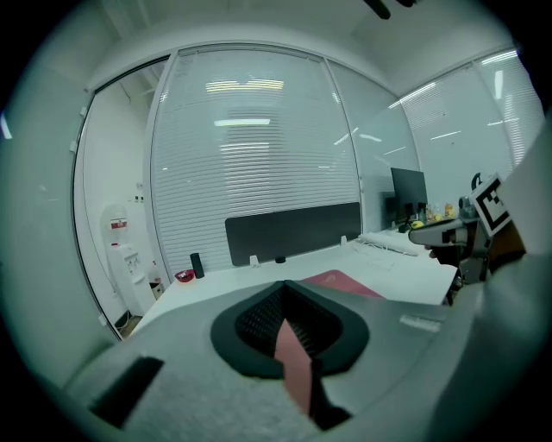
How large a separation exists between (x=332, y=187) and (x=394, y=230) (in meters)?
0.59

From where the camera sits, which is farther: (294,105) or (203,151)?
(294,105)

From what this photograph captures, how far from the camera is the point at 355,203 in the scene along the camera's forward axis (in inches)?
29.23

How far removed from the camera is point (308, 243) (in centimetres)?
68.1

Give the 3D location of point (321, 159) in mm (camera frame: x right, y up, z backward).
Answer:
(244, 344, -707)

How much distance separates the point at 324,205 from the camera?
0.73m

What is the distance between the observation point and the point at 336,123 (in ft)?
2.37

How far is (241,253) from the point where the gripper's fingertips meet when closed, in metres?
0.54

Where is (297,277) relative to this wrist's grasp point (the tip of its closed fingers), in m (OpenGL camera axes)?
(0.064, -0.177, -0.368)

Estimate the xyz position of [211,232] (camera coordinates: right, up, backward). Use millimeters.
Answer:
(-330, -71, -592)

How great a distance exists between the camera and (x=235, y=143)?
58.7 centimetres

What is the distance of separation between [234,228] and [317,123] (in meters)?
0.78

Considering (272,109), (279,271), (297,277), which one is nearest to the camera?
(297,277)

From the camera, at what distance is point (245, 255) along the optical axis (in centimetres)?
60.4

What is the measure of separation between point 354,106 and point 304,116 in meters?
0.52

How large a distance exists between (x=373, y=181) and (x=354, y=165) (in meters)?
0.22

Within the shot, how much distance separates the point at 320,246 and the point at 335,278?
28.7 cm

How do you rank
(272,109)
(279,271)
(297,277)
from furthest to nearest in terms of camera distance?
(272,109) > (279,271) > (297,277)

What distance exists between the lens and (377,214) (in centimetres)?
85.6

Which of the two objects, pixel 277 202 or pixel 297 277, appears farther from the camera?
pixel 277 202

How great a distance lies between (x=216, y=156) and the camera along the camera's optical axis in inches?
22.47

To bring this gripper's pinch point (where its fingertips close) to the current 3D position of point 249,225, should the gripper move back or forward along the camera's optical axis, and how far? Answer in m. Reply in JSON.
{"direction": "forward", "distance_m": 0.488}

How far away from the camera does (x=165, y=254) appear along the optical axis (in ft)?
1.75

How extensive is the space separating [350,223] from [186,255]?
935mm

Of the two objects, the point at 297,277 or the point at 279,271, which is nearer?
the point at 297,277

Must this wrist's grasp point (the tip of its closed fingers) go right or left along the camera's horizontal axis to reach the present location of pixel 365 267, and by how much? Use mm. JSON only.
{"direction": "right", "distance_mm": 339}

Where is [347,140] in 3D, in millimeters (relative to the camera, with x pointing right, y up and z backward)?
(456, 526, -748)
